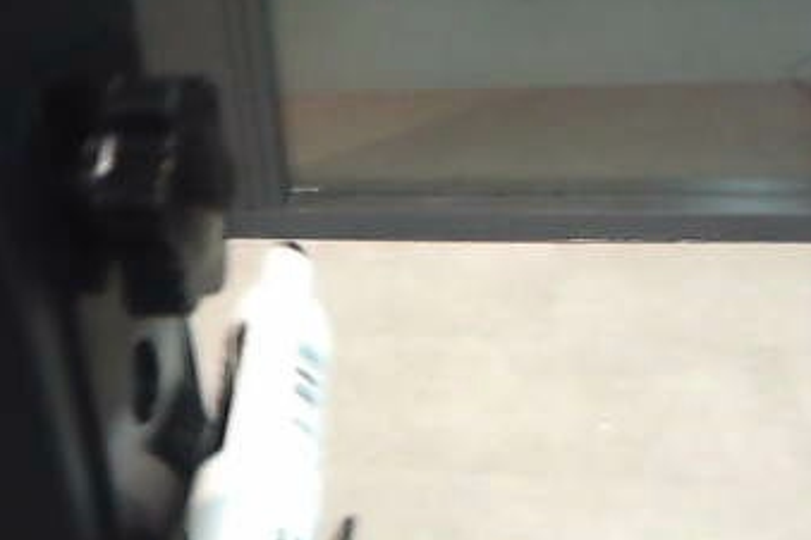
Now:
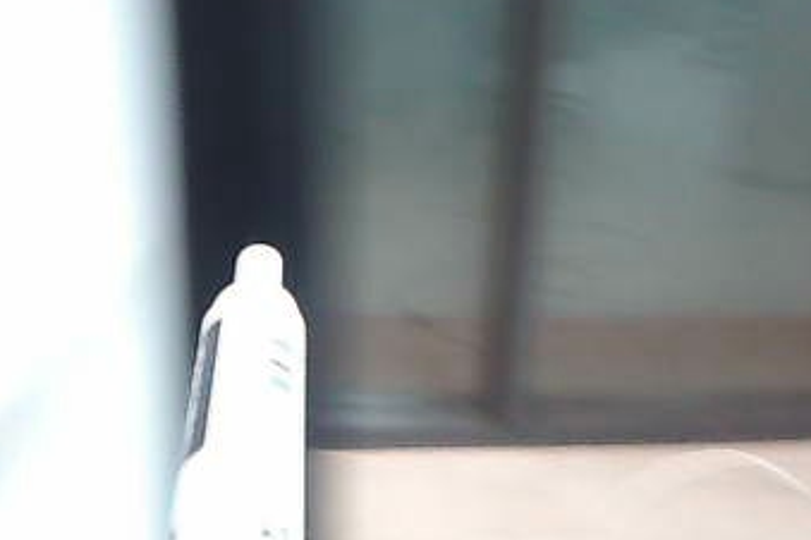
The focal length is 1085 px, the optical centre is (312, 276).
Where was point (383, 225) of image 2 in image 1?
out of view
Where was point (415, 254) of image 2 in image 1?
[810, 0]
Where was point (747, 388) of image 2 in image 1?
out of view
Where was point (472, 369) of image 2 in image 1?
out of view
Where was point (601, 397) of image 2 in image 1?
out of view
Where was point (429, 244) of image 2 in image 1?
out of view
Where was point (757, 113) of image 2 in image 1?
out of view
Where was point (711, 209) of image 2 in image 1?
out of view
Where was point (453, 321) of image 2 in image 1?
out of view
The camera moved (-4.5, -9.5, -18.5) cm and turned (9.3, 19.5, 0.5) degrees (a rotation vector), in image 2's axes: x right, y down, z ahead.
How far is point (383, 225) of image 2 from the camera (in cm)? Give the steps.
Match in image 1: out of view, so can't triangulate
Estimated depth: about 204.2 cm
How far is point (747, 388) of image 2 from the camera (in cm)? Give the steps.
Match in image 1: out of view, so can't triangulate
Estimated depth: about 236.1 cm
